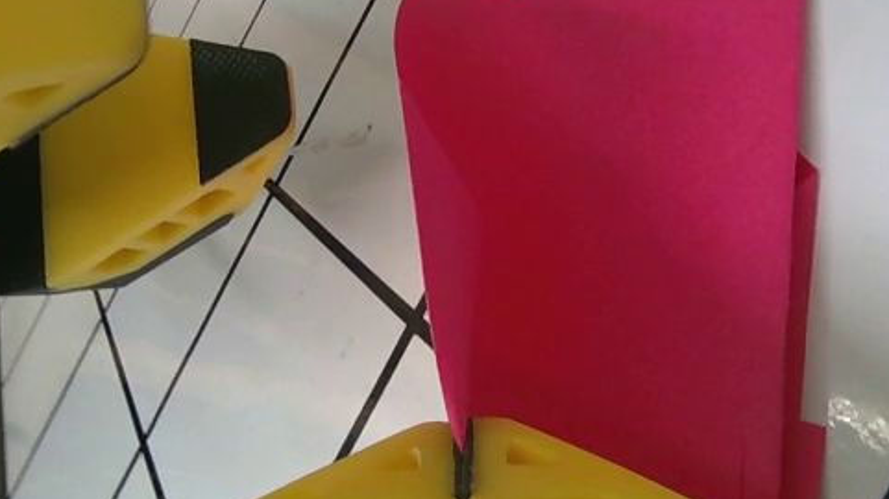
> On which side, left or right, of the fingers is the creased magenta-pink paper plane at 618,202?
right
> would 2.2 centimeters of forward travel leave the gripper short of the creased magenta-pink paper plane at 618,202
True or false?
true
